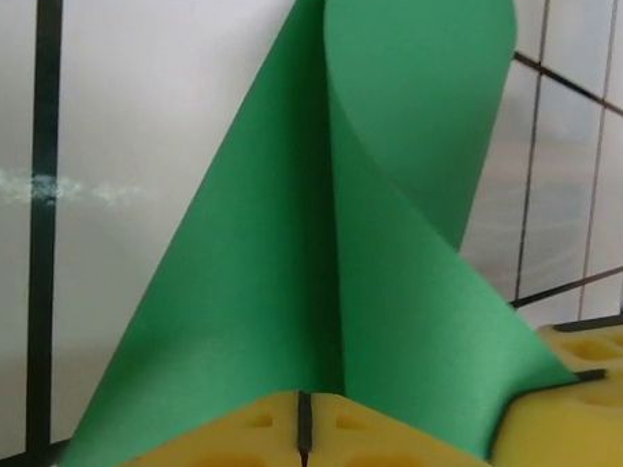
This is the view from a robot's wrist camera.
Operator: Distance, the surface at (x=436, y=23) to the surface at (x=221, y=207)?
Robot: 3.7 inches.
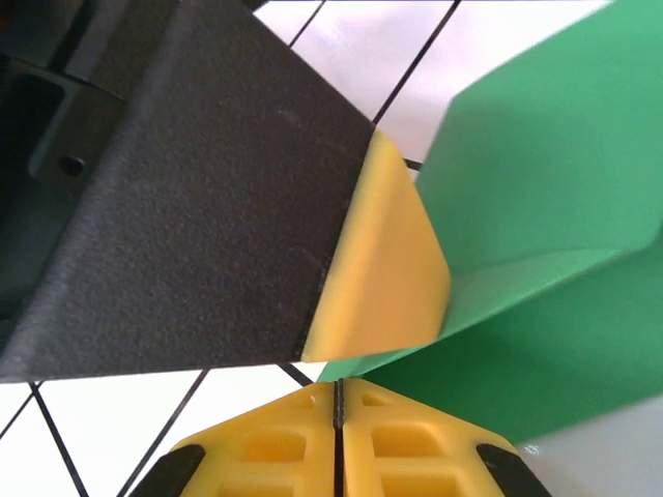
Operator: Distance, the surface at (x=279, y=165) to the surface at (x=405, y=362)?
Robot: 3.9 inches.
